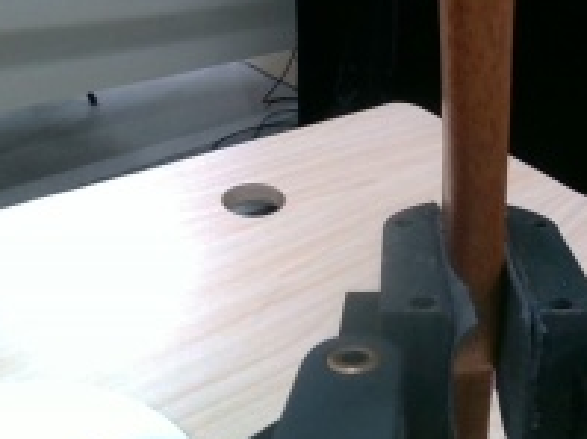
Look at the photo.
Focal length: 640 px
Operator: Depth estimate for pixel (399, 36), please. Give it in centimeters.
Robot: Pixel (399, 36) sits 148.2 cm from the camera.
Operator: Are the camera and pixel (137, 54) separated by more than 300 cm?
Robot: No.
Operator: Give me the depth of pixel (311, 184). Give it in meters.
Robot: In camera coordinates, pixel (311, 184) has a depth of 0.546 m.
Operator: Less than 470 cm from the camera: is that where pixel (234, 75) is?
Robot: Yes.
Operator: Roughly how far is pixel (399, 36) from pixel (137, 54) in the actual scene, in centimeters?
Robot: The Euclidean distance from pixel (399, 36) to pixel (137, 54) measures 63.5 cm.
